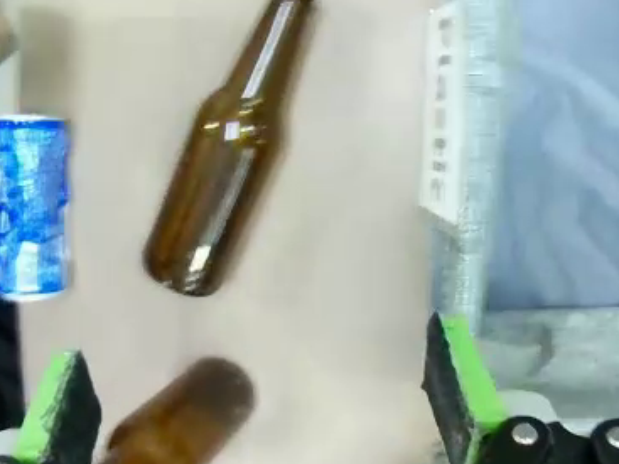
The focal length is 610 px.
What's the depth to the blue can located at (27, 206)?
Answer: I'd say 0.375 m.
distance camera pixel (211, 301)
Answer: Looks like 0.401 m.
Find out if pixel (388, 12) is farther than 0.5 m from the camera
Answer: No
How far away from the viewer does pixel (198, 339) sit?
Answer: The camera is 0.408 m from pixel (198, 339).
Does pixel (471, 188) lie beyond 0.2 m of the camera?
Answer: Yes
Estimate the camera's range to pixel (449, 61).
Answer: About 0.290 m.
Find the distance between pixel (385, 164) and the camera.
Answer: The camera is 0.358 m from pixel (385, 164).
